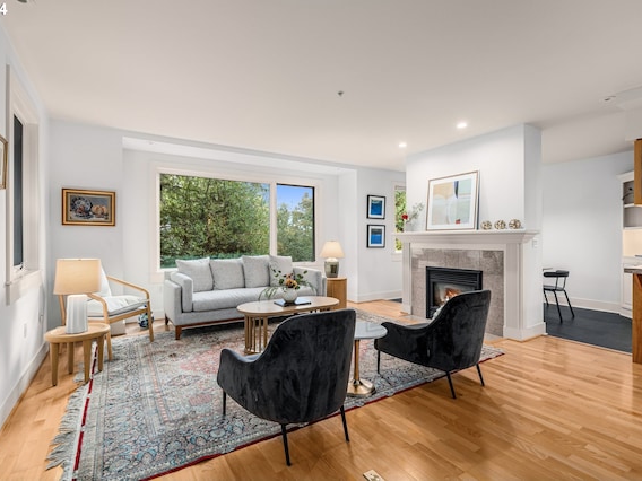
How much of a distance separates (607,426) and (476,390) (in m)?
0.82

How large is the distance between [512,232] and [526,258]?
1.36 feet

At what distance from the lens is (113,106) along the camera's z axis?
3.72 metres

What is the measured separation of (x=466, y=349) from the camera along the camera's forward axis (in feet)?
9.05

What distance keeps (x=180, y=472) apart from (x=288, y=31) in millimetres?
2761

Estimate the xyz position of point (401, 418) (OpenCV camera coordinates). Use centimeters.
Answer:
(55, 122, 240)

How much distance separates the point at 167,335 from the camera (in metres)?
4.30

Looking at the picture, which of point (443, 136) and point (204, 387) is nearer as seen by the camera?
point (204, 387)

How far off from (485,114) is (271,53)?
2.59 metres

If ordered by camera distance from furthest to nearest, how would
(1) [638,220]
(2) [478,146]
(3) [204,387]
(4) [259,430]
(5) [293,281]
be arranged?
(1) [638,220] → (2) [478,146] → (5) [293,281] → (3) [204,387] → (4) [259,430]

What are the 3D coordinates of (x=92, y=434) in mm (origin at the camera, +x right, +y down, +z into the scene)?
(-1432, 1212, 2171)

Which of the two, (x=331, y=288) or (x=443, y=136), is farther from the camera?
(x=331, y=288)

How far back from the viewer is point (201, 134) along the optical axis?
470cm

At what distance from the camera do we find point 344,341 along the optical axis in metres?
2.00

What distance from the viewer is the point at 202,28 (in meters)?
2.36

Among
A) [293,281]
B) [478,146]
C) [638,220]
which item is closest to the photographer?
[293,281]

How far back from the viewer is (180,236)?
5497mm

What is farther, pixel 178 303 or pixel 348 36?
pixel 178 303

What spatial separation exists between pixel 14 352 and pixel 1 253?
800 mm

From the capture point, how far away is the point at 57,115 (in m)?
4.00

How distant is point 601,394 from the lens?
279 centimetres

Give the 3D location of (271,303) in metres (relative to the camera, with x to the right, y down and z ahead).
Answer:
(-0.56, 0.71, 3.94)

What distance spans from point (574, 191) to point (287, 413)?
21.9 ft
